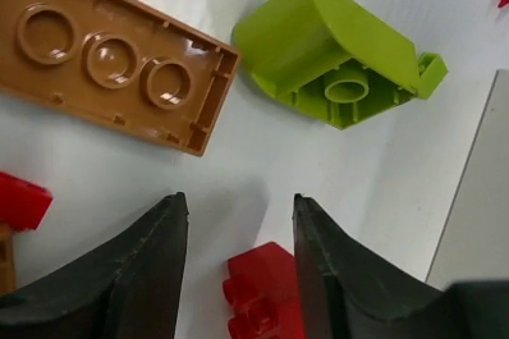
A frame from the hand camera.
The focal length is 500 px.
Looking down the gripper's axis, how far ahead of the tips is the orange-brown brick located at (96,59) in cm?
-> 1.4 centimeters.
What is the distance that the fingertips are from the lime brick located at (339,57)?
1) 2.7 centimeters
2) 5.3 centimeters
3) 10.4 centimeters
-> 2
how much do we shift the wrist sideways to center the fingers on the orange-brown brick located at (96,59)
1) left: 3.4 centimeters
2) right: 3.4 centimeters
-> 1
